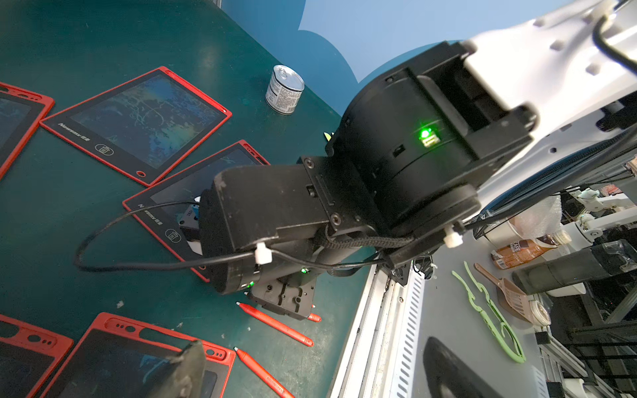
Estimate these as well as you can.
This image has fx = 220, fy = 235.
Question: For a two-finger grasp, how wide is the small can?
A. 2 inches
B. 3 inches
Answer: B.

